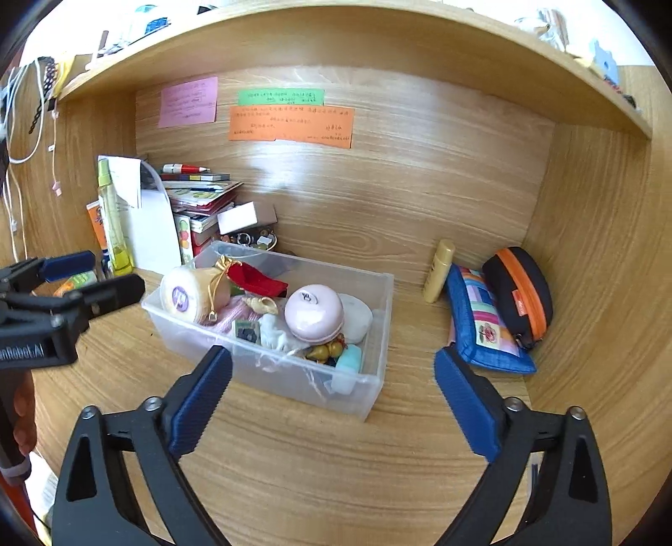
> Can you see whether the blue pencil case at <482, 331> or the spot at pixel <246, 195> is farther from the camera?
spot at pixel <246, 195>
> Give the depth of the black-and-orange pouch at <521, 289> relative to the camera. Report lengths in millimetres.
259
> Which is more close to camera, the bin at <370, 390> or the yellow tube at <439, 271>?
bin
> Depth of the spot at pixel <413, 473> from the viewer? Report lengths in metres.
0.182
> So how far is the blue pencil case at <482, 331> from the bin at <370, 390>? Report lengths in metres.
0.169
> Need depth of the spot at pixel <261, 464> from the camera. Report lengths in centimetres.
18.1
